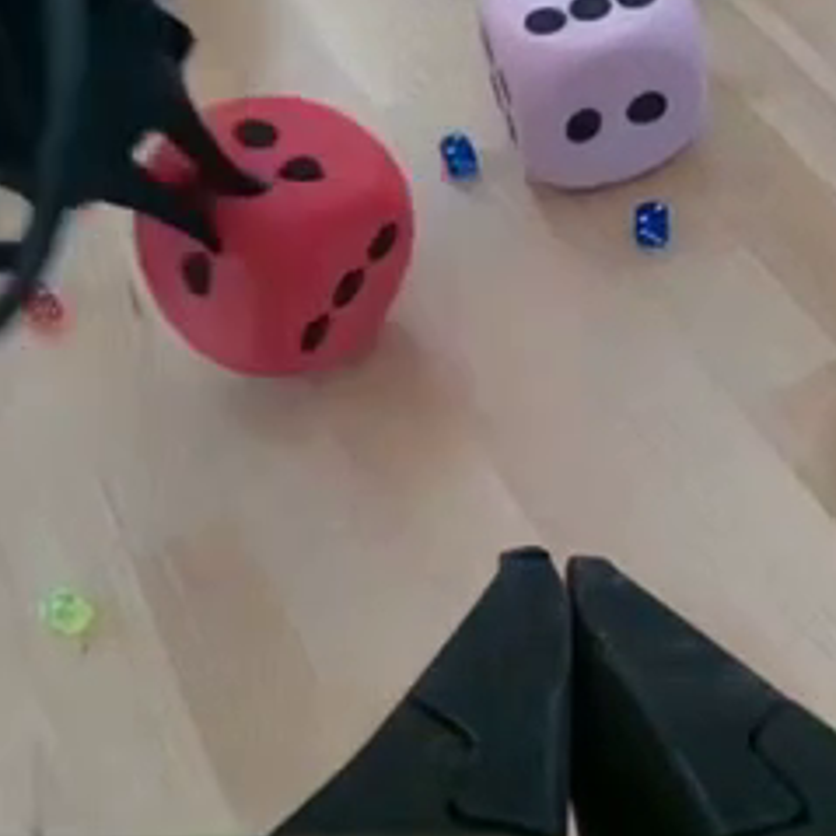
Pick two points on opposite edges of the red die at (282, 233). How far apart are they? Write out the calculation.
Actual span: about 10.7 cm
Opposite edges: (207, 359), (352, 120)
Span in the image = sqrt((352 - 207)^2 + (359 - 120)^2) = 280 px
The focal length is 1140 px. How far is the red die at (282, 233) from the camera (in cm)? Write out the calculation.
Depth = focal length * actual span / span in the image = 1140 * 10.7 / 280 = 43.6 cm
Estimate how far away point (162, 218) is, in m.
0.376
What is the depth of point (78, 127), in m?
0.320
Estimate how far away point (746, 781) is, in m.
0.064
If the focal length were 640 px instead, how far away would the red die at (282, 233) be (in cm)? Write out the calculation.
Depth = focal length * actual span / span in the image = 640 * 10.7 / 280 = 24.5 cm
